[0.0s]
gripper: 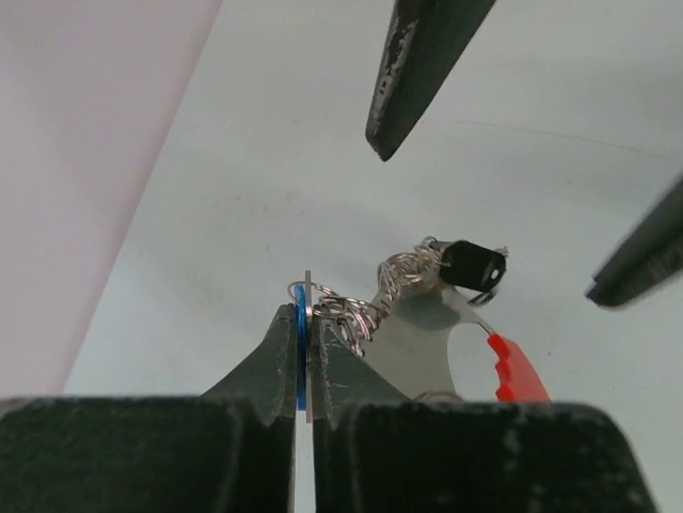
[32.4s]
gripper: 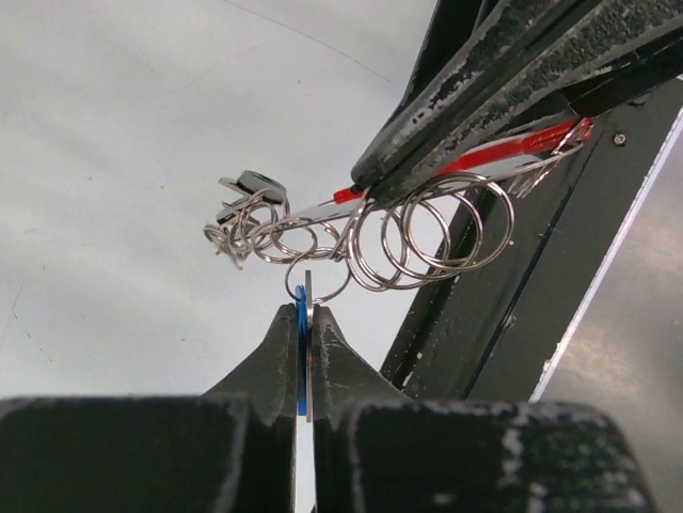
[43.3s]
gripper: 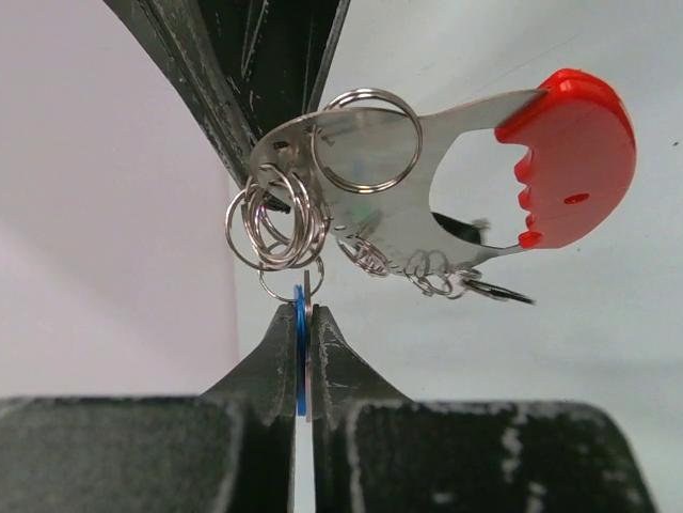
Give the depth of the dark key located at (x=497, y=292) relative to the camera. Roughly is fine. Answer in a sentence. The camera is separated from the dark key located at (x=497, y=292) by 0.40 m.
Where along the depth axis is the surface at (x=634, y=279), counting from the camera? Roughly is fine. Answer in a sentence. From the viewpoint of this photo, the surface at (x=634, y=279) is 0.32 m away.
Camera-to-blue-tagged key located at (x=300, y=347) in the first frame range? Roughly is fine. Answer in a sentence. The distance between the lens and the blue-tagged key located at (x=300, y=347) in the first frame is 0.11 m.
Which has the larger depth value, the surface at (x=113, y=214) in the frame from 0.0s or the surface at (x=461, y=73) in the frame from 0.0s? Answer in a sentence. Between the surface at (x=113, y=214) in the frame from 0.0s and the surface at (x=461, y=73) in the frame from 0.0s, the greater distance from the camera belongs to the surface at (x=113, y=214) in the frame from 0.0s.
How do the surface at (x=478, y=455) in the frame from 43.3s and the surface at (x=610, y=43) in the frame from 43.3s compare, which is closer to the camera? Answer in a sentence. Depth-wise, of the surface at (x=478, y=455) in the frame from 43.3s and the surface at (x=610, y=43) in the frame from 43.3s, the nearer is the surface at (x=478, y=455) in the frame from 43.3s.
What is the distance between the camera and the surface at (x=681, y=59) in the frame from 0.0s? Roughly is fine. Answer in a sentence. The surface at (x=681, y=59) in the frame from 0.0s appears at a camera distance of 0.34 m.
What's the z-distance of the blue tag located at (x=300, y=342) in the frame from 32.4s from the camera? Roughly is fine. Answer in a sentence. From where the picture was taken, the blue tag located at (x=300, y=342) in the frame from 32.4s is about 0.11 m away.
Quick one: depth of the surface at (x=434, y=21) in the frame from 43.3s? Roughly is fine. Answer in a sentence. Looking through the camera, the surface at (x=434, y=21) in the frame from 43.3s is about 0.46 m away.
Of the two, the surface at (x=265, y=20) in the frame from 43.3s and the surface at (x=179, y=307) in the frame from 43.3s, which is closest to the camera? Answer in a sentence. Of the surface at (x=265, y=20) in the frame from 43.3s and the surface at (x=179, y=307) in the frame from 43.3s, the camera is closer to the surface at (x=265, y=20) in the frame from 43.3s.
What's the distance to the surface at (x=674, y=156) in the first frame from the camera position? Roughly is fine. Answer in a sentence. The surface at (x=674, y=156) in the first frame sits 0.33 m from the camera.
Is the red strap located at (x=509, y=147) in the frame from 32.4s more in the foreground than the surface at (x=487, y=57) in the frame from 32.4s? No
